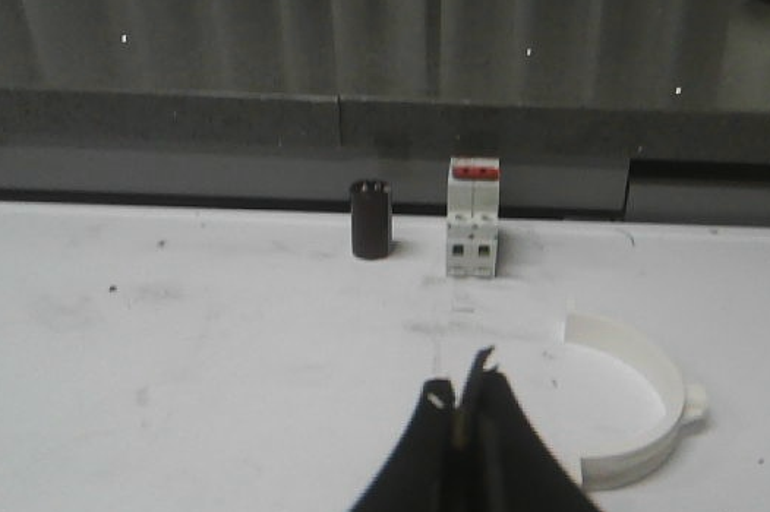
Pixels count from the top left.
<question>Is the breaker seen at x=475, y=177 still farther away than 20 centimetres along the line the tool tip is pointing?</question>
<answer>yes</answer>
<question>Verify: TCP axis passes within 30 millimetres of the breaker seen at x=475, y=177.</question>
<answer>no</answer>
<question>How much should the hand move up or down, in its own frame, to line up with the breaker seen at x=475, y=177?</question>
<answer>down: 6.4 centimetres</answer>
